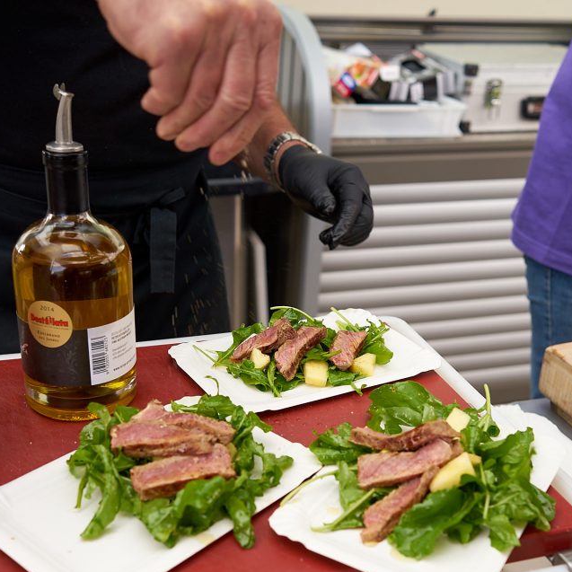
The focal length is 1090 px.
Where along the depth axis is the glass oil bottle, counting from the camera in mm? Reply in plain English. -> The glass oil bottle is at a depth of 863 mm.
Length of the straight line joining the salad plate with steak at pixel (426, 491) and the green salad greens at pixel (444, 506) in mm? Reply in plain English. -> A string stretched from the salad plate with steak at pixel (426, 491) to the green salad greens at pixel (444, 506) would measure 23 mm.
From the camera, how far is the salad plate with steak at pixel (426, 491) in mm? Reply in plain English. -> The estimated depth of the salad plate with steak at pixel (426, 491) from the camera is 781 mm.
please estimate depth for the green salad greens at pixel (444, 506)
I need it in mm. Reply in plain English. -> The distance between the lens and the green salad greens at pixel (444, 506) is 762 mm.
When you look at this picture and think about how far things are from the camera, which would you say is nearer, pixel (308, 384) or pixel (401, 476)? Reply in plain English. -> For pixel (308, 384) versus pixel (401, 476), closer to the camera is pixel (401, 476).
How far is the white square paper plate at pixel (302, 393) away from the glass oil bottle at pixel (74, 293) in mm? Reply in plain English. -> A string stretched from the white square paper plate at pixel (302, 393) to the glass oil bottle at pixel (74, 293) would measure 224 mm.
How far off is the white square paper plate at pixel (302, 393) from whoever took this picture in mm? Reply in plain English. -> In this image, the depth of the white square paper plate at pixel (302, 393) is roughly 949 mm.
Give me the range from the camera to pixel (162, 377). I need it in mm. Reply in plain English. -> In this image, the depth of pixel (162, 377) is roughly 998 mm.
